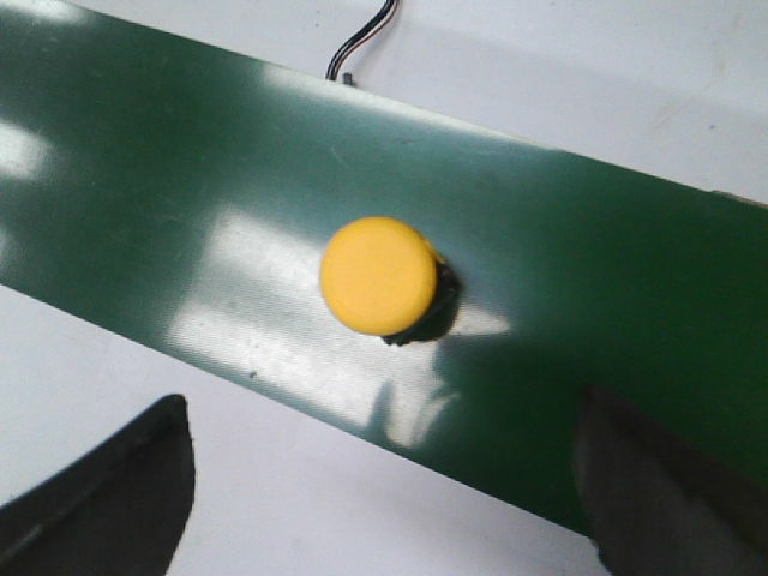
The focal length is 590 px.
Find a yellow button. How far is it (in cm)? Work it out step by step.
Pixel: (379, 264)
Edge pixels: (360, 331), (397, 220)
Span in the image = sqrt((397 - 360)^2 + (331 - 220)^2) = 117 px
Real span ≈ 2.7 cm
Depth = focal length * real span / span in the image = 590 * 2.7 / 117 = 13.6 cm
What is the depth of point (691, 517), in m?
0.076
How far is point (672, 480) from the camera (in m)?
0.080
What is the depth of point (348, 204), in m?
0.268
